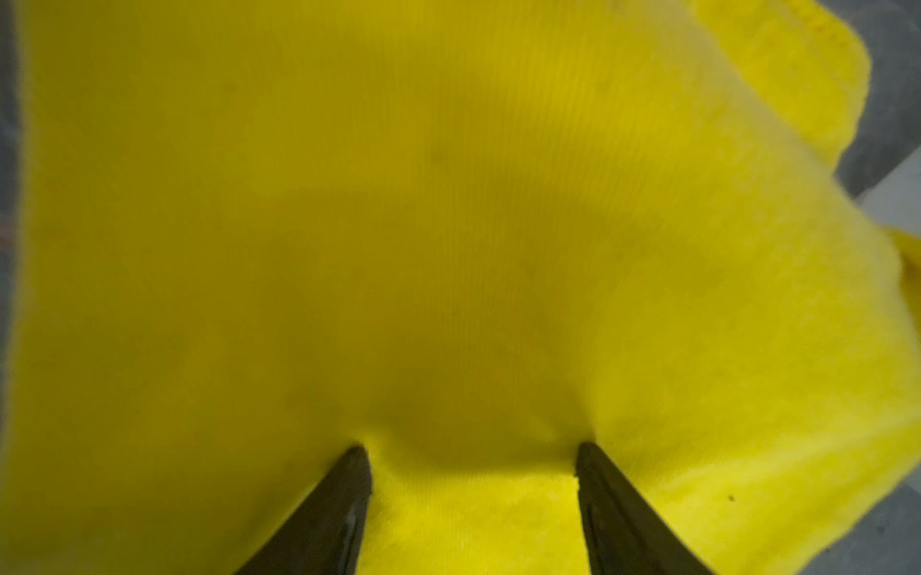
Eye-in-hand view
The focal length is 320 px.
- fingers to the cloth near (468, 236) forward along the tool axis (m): 0.021
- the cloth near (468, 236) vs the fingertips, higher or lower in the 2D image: higher
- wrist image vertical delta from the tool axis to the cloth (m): up by 0.059
